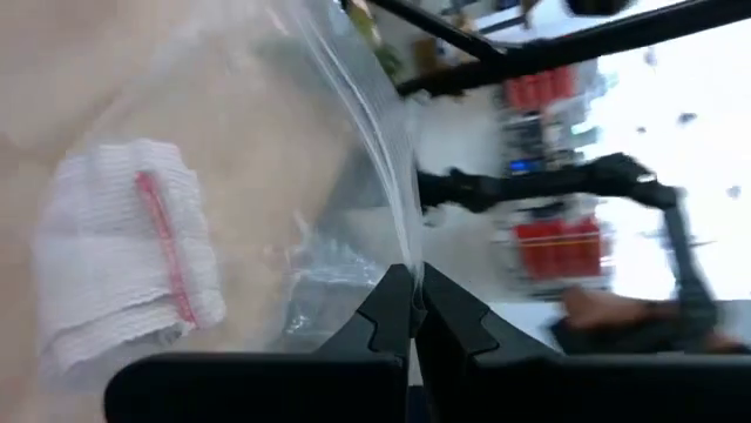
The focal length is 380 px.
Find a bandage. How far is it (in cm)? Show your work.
Position in the image: (123, 254)
Edges: (37, 274), (210, 243)
Span in pixels = sqrt((210 - 37)^2 + (274 - 243)^2) = 176 px
Actual span ≈ 12.3 cm
Depth = focal length * actual span / span in pixels = 380 * 12.3 / 176 = 26.6 cm
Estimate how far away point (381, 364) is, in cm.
3.4
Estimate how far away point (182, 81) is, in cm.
33.6
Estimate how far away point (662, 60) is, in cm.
384.9
